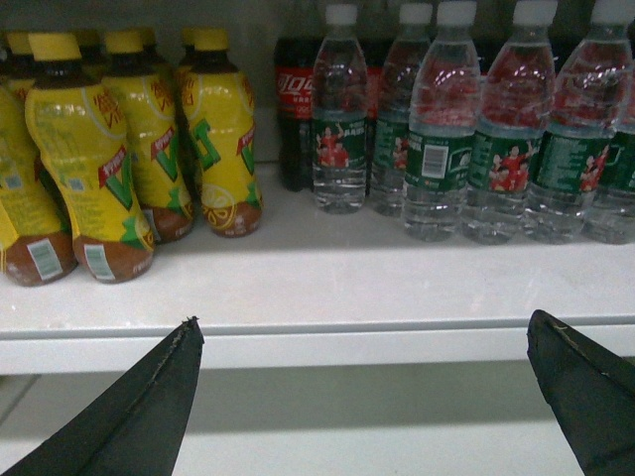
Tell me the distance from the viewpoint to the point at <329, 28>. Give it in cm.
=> Approximately 40.4cm.
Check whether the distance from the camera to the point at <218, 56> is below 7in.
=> no
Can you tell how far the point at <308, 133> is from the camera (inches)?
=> The depth is 19.2in.
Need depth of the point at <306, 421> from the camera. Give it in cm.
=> Depth: 51.6cm.
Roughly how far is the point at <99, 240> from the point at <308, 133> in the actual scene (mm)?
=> ~266mm
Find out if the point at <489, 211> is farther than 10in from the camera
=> yes
